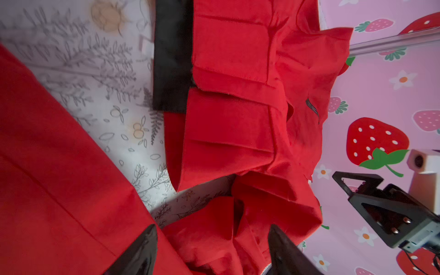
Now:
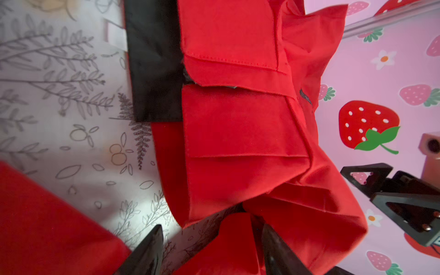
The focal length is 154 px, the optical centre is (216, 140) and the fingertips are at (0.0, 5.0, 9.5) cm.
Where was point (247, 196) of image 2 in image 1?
[223, 175]
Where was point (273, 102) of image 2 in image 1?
[257, 108]
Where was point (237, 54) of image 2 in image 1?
[234, 69]
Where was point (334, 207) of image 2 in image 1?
[293, 197]
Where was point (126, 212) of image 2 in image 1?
[139, 173]
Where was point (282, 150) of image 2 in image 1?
[254, 144]
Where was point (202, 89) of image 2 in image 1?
[203, 92]
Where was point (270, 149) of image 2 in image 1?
[244, 142]
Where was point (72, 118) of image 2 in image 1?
[112, 101]
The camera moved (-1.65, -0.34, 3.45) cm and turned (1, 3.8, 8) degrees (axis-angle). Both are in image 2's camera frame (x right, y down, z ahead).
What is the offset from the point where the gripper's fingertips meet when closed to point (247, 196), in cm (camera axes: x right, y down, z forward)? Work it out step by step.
Same point in image 1: (223, 175)
Lens distortion: small
Without the rotation = (223, 175) rotated by (-1, -3.8, -8) degrees = (218, 177)
Parallax in x = 218 - 247 = -29 px
Pixels from centre = 218 - 216 = 2 px
Depth = (focal length × move right - pixels from centre × move ahead) / parallax = (154 × (-1.65) - 2 × 3.45) / (-29) = (-254.1 - 6.9) / (-29) = -261 / (-29) = 9.0 cm
Right of the camera ≈ 1.8 cm
Down from the camera ≈ 3.0 cm
Offset = (right, down, depth) - fingertips = (1.8, 3.0, 9.0) - (0.0, 5.0, 9.5) = (1.8, -2.0, -0.5) cm
If I closed now, would that point be between the fingertips? no
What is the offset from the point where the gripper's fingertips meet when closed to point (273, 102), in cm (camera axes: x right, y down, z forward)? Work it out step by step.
Same point in image 1: (257, 108)
Lens distortion: small
Without the rotation = (257, 108) rotated by (-1, -3.8, -8) degrees = (242, 107)
Parallax in x = 242 - 273 = -31 px
Pixels from centre = 242 - 216 = 26 px
Depth = (focal length × move right - pixels from centre × move ahead) / parallax = (154 × (-1.65) - 26 × 3.45) / (-31) = (-254.1 - 89.7) / (-31) = -343.8 / (-31) = 11.1 cm
Right of the camera ≈ 4.2 cm
Down from the camera ≈ -2.6 cm
Offset = (right, down, depth) - fingertips = (4.2, -2.6, 11.1) - (0.0, 5.0, 9.5) = (4.2, -7.6, 1.6) cm
If I closed now, would that point be between the fingertips? no
